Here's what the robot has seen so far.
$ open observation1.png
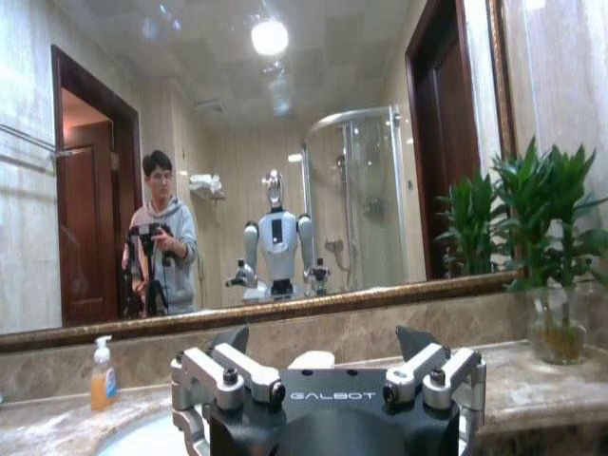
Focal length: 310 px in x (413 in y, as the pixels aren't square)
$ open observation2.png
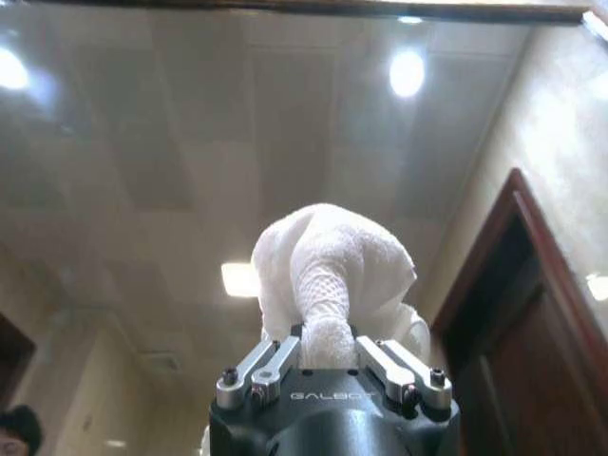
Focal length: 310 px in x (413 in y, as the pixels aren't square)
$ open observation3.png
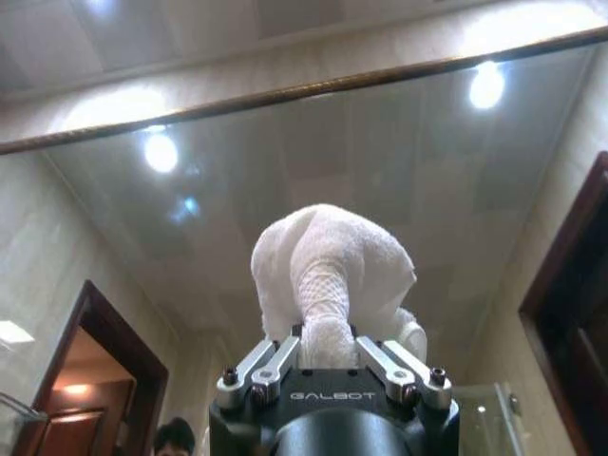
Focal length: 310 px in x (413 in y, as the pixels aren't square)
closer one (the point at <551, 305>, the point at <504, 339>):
point at <551, 305>
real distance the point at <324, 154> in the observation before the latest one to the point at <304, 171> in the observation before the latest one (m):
0.10
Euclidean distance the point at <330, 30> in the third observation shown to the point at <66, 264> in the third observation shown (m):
1.35
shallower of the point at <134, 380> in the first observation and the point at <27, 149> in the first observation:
point at <134, 380> in the first observation
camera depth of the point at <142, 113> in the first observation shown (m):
2.40
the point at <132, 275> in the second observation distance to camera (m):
1.58
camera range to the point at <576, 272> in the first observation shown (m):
0.63
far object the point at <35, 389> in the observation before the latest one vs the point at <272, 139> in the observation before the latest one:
point at <35, 389> in the observation before the latest one
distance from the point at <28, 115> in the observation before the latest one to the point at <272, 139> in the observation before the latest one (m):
0.85
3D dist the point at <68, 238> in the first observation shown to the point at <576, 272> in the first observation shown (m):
2.02
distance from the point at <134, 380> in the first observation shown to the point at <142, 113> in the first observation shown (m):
2.02
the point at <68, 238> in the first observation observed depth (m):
1.58
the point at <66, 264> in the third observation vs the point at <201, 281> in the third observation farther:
point at <201, 281> in the third observation
